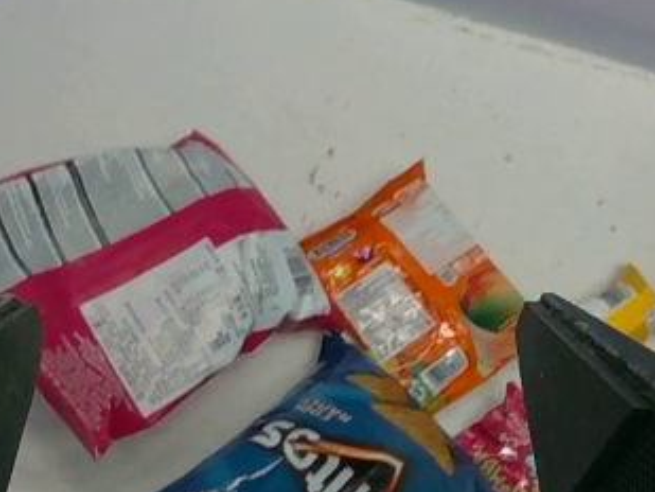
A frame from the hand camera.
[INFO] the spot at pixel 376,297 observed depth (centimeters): 61.5
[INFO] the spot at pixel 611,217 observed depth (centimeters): 73.0
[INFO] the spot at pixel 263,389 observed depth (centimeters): 57.7
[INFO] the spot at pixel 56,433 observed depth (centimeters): 52.9
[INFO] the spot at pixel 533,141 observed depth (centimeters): 75.3
